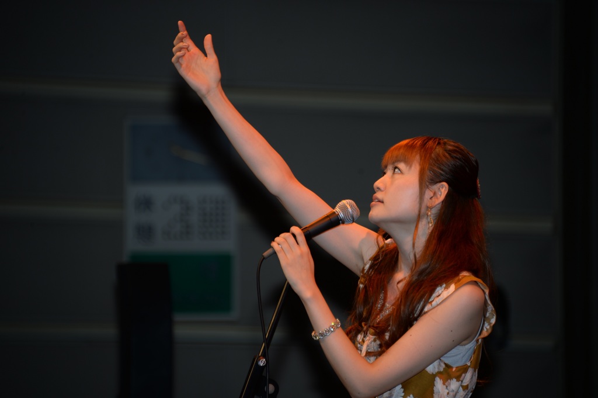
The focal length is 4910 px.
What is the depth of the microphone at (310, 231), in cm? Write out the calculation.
Edge pixels: (264, 259), (352, 200)
Actual size across the view ≈ 22.1 cm
Apparent size = √((352 − 264)² + (259 − 200)²) = 106 px
Distance from the camera = focal length × actual size / apparent size = 4910 × 22.1 / 106 = 1023.7 cm
